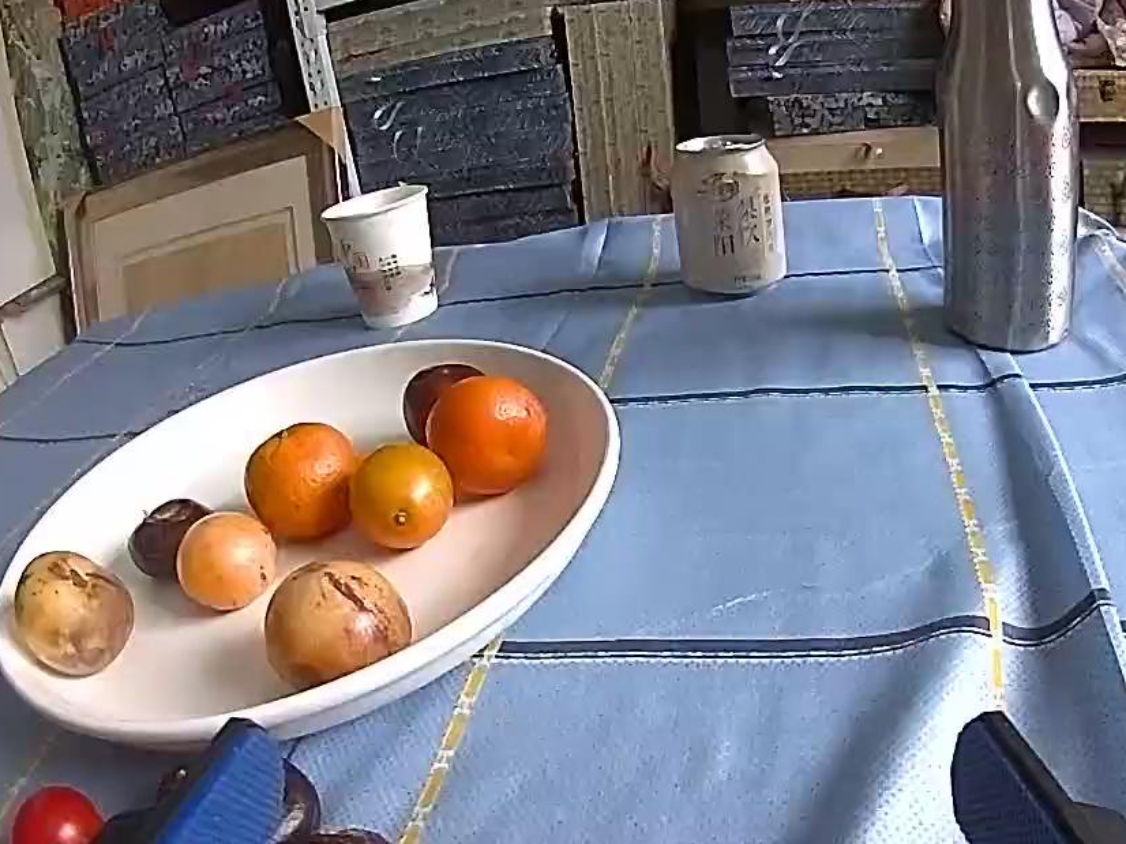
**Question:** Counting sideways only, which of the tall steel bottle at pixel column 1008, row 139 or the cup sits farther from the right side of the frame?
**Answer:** The cup

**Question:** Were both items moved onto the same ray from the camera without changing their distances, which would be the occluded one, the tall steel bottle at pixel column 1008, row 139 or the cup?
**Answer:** The cup

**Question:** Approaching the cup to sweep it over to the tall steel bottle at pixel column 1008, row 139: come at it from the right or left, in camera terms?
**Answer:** Left

